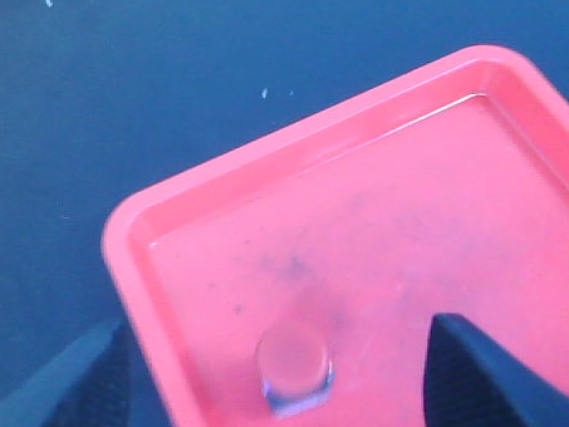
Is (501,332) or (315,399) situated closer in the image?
(315,399)

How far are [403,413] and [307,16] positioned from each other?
340 mm

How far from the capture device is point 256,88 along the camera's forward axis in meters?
0.508

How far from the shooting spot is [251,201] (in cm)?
45.3

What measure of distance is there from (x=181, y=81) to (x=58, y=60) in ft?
0.361

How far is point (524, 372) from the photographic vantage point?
9.7 centimetres

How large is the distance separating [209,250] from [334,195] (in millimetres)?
100

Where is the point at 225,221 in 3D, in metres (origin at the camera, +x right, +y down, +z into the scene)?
(-0.042, 0.006, 0.447)

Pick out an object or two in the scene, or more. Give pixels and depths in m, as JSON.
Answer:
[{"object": "red-capped mushroom-head push-button switch", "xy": [293, 368], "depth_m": 0.322}]

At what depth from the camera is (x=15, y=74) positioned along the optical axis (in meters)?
0.524

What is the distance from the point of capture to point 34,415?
0.270 ft

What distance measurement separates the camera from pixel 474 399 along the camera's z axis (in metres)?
0.097

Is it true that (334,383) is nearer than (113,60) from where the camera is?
Yes

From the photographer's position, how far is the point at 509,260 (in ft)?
1.393

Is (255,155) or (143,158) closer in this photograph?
(255,155)

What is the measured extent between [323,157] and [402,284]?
0.369ft

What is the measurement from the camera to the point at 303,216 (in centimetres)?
44.7

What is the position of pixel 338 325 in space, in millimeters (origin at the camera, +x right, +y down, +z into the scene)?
(35, 73, 407)
